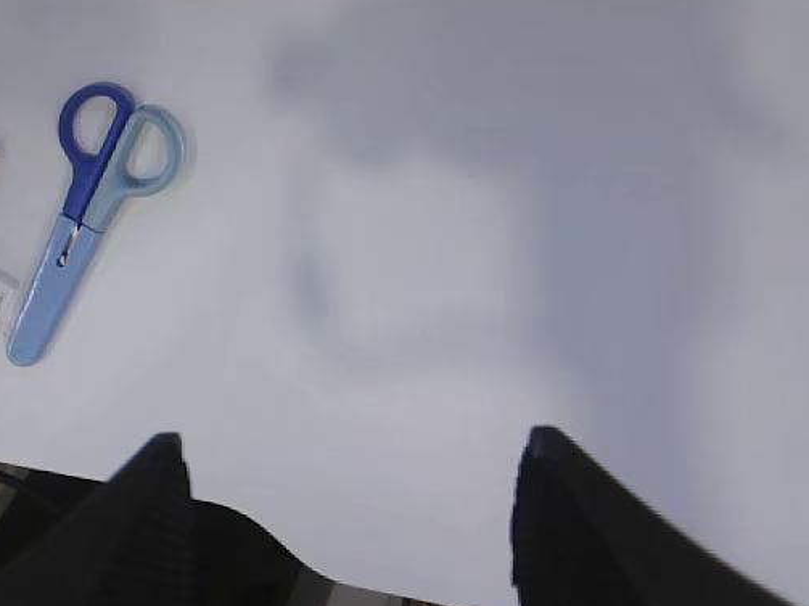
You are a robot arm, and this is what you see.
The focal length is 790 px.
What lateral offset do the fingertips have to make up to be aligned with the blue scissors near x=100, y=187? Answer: 3.7 in left
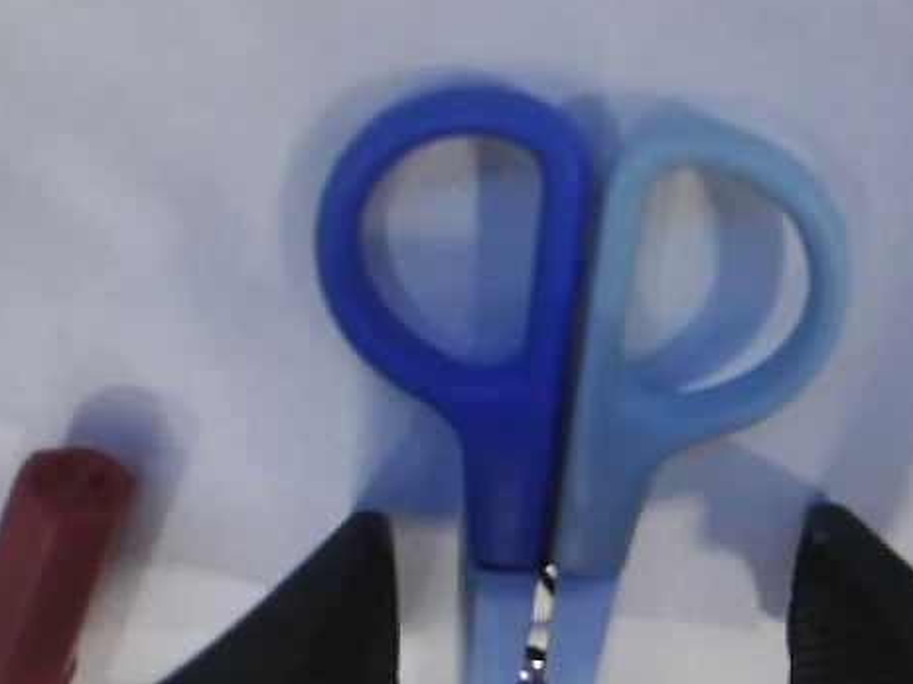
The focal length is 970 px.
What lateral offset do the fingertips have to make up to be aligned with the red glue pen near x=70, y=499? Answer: 2.2 in left
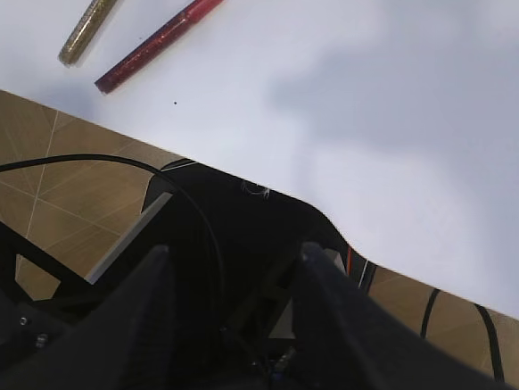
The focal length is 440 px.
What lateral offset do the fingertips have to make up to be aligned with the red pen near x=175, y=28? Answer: 1.5 in left
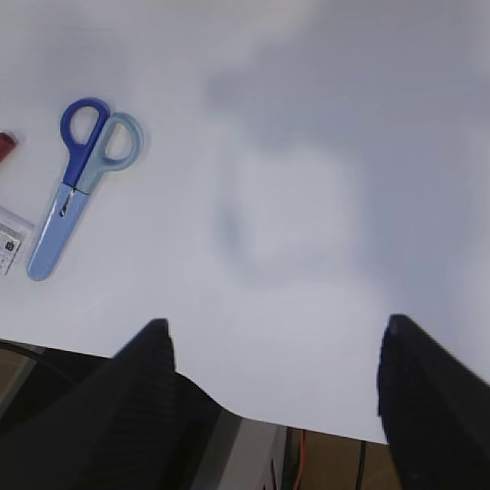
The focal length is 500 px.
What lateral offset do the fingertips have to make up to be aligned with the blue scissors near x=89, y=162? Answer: 4.3 in left
